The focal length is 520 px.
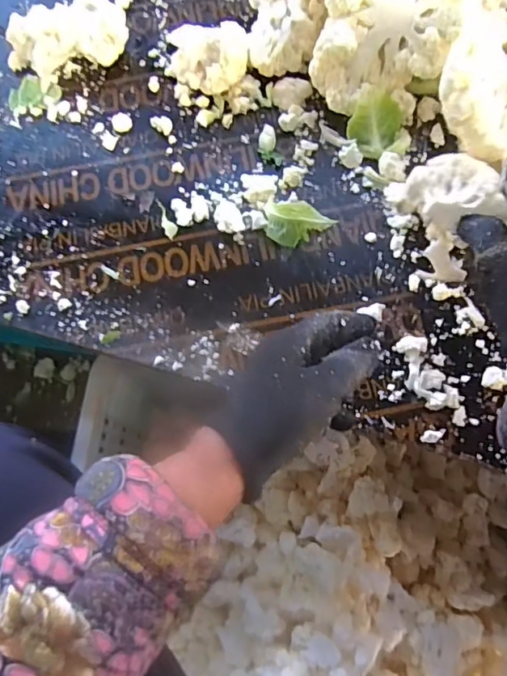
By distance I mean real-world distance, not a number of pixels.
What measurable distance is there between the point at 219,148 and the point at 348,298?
19.9cm

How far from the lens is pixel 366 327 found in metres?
0.373

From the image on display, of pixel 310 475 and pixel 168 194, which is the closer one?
pixel 168 194

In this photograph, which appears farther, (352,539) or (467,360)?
(352,539)

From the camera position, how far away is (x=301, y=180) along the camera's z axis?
0.497m

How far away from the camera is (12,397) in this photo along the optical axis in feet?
2.656

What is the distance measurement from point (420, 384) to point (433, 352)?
33 millimetres

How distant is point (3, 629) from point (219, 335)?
266 millimetres

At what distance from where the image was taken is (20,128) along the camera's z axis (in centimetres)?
52.6

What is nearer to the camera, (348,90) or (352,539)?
(348,90)

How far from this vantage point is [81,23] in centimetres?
51.6

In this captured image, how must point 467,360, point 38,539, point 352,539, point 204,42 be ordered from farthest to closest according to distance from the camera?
point 352,539 → point 204,42 → point 467,360 → point 38,539

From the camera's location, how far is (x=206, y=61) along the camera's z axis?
1.636 ft

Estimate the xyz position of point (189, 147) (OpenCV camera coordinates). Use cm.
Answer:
(-6.3, -18.9, 51.4)

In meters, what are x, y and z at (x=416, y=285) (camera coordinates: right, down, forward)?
(0.145, -0.047, 0.465)

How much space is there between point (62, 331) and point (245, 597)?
0.333 meters

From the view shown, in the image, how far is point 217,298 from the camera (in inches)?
18.54

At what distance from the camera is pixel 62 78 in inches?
21.25

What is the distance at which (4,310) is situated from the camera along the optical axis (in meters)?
0.470

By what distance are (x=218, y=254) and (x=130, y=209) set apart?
98mm

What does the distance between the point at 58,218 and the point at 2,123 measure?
0.417 feet

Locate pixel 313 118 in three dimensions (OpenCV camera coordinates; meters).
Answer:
(0.060, -0.219, 0.515)

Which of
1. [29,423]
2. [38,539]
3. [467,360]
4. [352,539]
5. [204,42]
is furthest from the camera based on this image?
[29,423]
